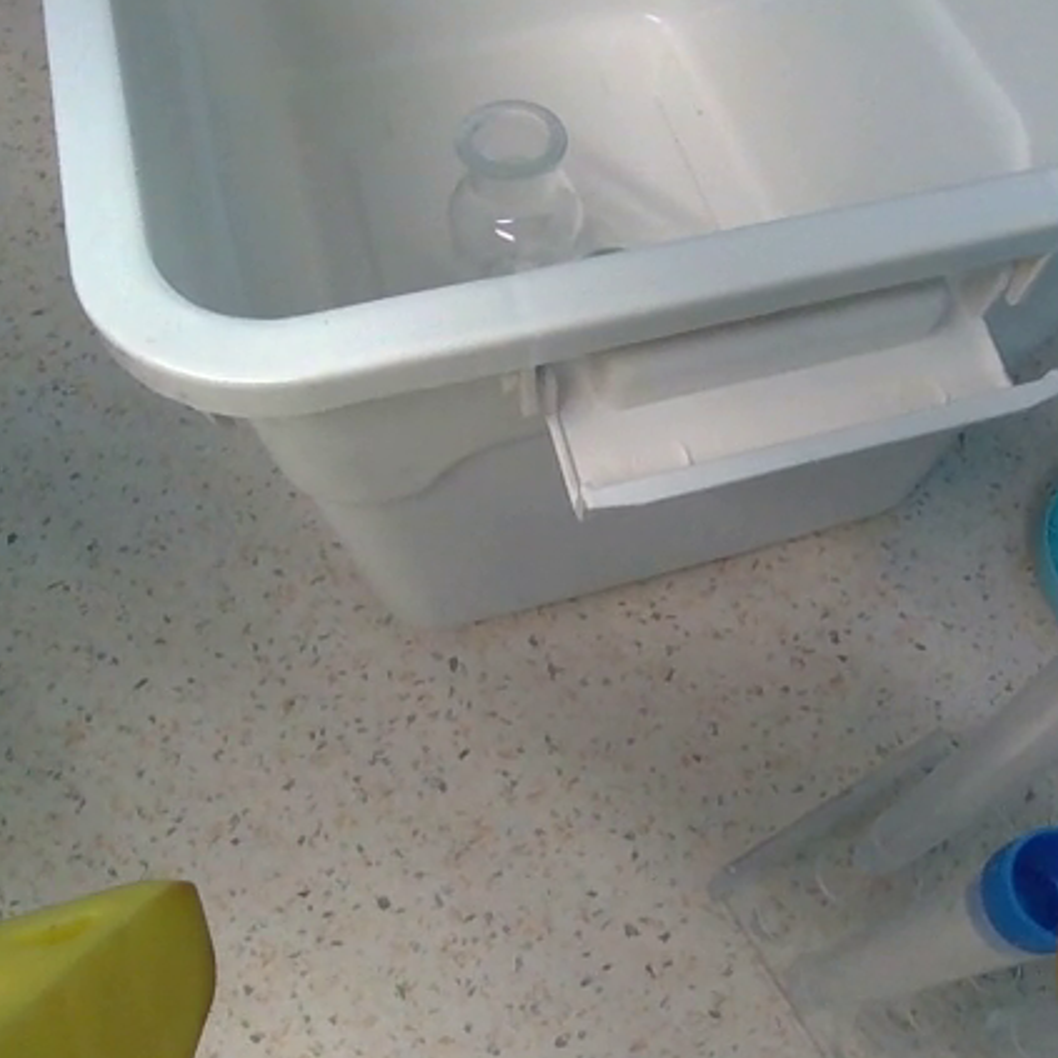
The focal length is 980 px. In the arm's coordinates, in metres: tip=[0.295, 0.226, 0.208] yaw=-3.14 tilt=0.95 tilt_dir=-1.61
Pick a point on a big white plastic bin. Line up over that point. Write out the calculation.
Big white plastic bin: at (641, 268)
Spot straight below the gripper: (586, 1033)
Offset right in the image ≈ 0.004 m
Offset up in the image ≈ 0.107 m
Image right, in the arm's axes = (cos(yaw), sin(yaw)) = (cos(-3.14), sin(-3.14)) = (-1.000, -0.002)
Image up, in the arm's axes = (-sin(yaw), cos(yaw)) = (0.002, -1.000)
Move = offset right × image right + offset up × image up = 0.004 × (-1.000, -0.002) + 0.107 × (0.002, -1.000) = (-0.004, -0.107) m
New position = tip + move = (0.295, 0.226) + (-0.004, -0.107) = (0.291, 0.119) m
Length of the move = √((-0.004)² + (-0.107)²) = 0.107 m
Lined up already (within 0.02 m)? 0.107 ≥ 0.02, so no
